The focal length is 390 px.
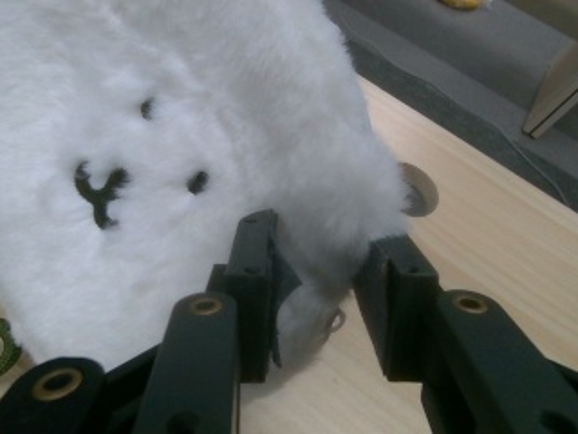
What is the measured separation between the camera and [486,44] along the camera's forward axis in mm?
1643

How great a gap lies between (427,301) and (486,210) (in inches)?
9.98

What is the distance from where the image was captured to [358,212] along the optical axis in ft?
0.307

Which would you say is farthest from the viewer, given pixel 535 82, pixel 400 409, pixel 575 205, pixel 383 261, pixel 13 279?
pixel 535 82

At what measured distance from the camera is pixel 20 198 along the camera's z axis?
114mm

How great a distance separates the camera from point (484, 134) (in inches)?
53.20

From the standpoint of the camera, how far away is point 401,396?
0.210 metres

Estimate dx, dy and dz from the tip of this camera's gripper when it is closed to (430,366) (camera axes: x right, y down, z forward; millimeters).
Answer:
(21, 21, -39)

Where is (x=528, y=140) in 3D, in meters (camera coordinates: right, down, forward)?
(0.832, -0.268, 1.383)

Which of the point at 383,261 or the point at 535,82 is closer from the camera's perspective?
the point at 383,261

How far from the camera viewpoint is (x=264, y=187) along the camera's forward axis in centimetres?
11.7

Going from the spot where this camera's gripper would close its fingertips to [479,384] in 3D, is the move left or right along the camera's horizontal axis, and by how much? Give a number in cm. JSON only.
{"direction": "right", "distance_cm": 2.0}

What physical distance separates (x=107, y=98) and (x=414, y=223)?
213 mm

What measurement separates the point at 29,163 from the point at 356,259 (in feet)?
0.334

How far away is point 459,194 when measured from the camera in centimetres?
29.9

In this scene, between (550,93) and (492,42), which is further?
(492,42)

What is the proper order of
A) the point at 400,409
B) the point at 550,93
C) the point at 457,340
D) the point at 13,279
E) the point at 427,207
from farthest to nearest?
the point at 550,93
the point at 427,207
the point at 400,409
the point at 13,279
the point at 457,340

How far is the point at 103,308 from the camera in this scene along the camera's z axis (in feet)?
0.390

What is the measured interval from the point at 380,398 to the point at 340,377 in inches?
0.92

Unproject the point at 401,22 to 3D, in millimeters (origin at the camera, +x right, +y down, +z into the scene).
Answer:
(455, -785, 1590)

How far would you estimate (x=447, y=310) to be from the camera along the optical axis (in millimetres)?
69

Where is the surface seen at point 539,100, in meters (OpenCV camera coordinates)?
(0.914, -0.427, 1.453)

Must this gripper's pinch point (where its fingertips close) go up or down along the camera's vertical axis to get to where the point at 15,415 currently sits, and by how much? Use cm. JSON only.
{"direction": "down", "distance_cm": 1.9}

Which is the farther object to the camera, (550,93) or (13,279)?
(550,93)

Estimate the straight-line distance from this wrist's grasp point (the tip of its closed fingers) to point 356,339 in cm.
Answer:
12.9

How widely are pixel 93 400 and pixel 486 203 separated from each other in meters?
0.307

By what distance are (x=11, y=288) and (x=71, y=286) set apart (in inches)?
0.69
